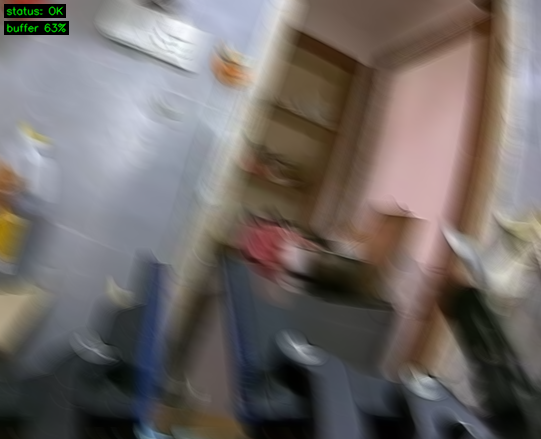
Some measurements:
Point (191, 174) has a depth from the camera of 0.72m.
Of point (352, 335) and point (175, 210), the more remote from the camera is point (352, 335).
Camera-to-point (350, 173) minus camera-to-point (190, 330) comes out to 0.43m.
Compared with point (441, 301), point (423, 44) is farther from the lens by 0.72m.
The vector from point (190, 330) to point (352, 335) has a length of 0.73m.
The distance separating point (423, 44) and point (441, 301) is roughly 1.31m.
